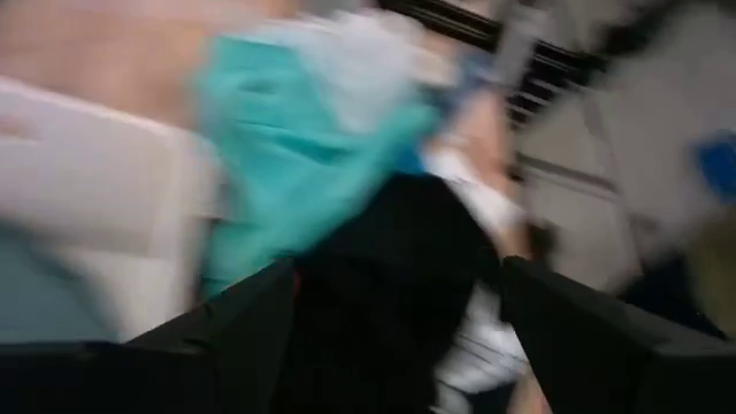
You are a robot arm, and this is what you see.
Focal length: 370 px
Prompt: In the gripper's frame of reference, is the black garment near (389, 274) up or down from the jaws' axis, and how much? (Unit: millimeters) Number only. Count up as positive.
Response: -129

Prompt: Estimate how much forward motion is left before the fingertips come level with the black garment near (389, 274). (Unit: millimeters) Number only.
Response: 228

